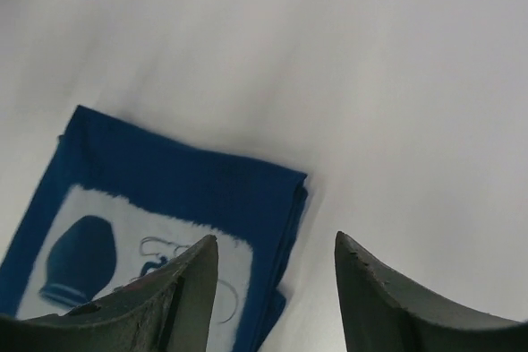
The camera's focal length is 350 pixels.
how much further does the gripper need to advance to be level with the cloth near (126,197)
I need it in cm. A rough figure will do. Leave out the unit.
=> 11
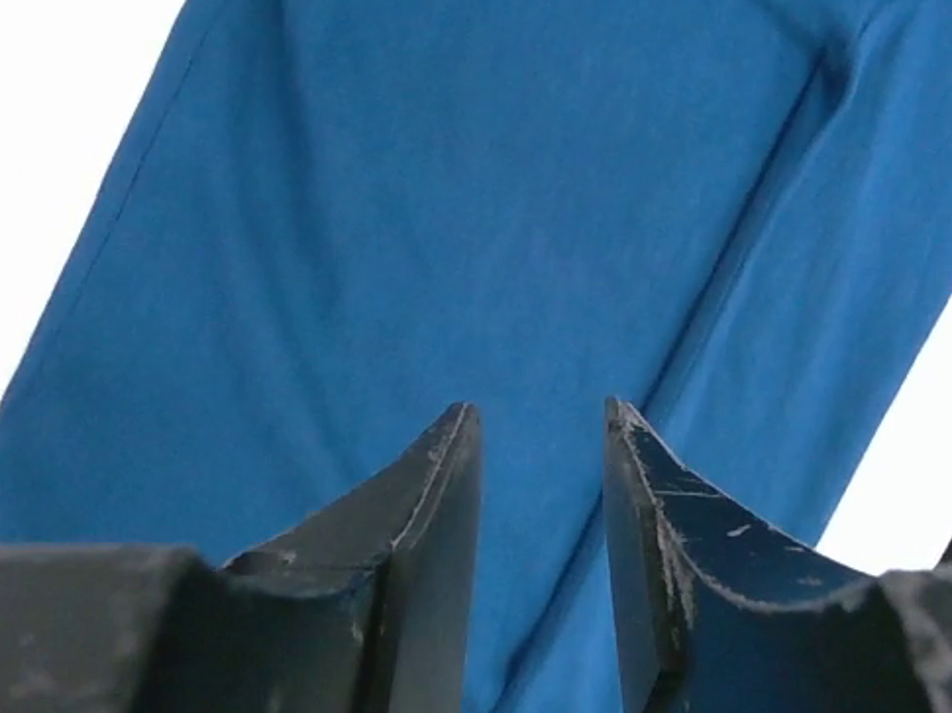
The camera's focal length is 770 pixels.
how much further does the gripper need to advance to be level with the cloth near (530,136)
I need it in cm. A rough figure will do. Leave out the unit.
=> 13
